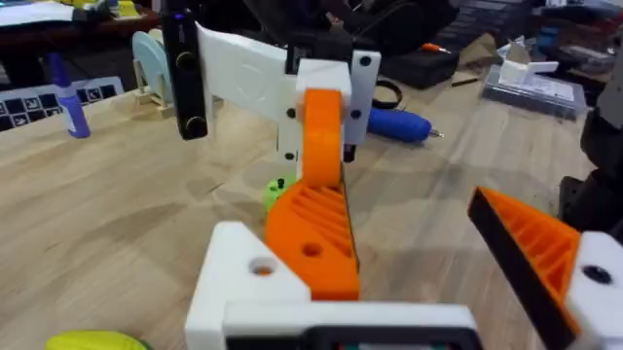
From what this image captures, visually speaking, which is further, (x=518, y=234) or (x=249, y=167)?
(x=249, y=167)

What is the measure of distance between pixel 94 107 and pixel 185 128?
35.7 cm

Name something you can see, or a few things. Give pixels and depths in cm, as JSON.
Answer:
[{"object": "holder", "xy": [155, 99], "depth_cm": 61.2}, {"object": "wedge", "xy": [311, 233], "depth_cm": 15.4}]

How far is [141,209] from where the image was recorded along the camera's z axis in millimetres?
405

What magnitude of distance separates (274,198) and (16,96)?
138.9 centimetres

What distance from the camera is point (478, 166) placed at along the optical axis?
0.549 m

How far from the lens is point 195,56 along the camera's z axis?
29.9 cm

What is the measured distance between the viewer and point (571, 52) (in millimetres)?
1180

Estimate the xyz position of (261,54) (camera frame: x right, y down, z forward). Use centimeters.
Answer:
(-3.7, -9.6, 27.6)

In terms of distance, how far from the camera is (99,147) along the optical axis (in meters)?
0.499

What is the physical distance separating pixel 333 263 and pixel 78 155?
47.3cm

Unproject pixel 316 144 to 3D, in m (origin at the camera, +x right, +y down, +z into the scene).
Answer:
(0.004, -0.017, 0.180)

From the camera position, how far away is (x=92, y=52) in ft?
4.570

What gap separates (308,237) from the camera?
0.499 feet

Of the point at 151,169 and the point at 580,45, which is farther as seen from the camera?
the point at 580,45

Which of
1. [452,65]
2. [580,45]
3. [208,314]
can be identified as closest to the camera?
[208,314]

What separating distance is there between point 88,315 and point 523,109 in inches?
32.58

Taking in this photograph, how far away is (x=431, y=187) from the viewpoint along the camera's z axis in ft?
1.618
